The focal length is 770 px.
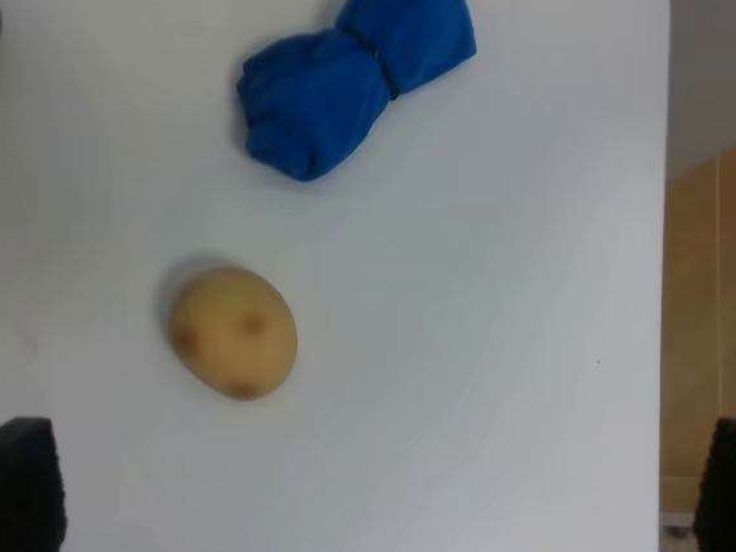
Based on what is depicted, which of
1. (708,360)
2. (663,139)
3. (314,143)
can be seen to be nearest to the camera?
(314,143)

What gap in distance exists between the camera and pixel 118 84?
46.5 centimetres

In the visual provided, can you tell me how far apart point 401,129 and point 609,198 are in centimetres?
14.8

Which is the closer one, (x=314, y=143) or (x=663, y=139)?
(x=314, y=143)

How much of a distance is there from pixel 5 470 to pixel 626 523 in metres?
0.457

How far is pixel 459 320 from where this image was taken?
487 mm

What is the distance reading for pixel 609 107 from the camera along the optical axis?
0.533m

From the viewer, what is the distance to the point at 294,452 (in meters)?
0.452

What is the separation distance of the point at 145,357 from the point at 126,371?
0.51 inches

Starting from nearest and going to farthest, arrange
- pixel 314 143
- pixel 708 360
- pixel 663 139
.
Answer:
pixel 314 143 → pixel 663 139 → pixel 708 360

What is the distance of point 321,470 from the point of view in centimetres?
45.3

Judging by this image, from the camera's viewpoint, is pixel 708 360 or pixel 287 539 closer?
pixel 287 539

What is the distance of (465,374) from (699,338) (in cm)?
133.7

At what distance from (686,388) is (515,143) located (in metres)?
1.294

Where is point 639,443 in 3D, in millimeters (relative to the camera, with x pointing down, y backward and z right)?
(107, -496, 172)

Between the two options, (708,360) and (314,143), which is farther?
(708,360)

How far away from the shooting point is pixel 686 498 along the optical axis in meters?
1.588

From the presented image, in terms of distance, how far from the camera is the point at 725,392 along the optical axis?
1.645 meters

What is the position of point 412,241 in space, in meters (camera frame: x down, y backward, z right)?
(-0.022, -0.489, 0.028)

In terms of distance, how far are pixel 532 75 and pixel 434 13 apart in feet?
0.323

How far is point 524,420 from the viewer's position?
484 mm

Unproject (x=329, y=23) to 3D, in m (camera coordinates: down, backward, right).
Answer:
(-0.161, -0.497, -0.025)

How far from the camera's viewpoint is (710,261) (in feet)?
5.513
